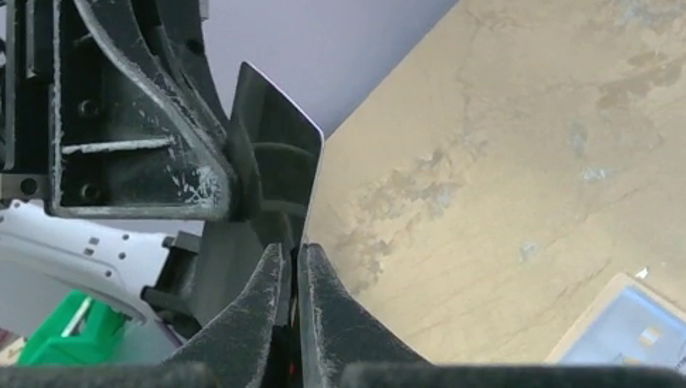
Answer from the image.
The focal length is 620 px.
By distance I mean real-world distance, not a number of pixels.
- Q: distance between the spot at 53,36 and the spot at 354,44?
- around 21.6 inches
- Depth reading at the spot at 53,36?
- around 8.2 inches
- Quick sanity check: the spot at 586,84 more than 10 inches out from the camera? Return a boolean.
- true
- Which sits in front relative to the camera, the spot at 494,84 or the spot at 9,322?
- the spot at 494,84
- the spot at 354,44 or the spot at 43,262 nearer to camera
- the spot at 43,262
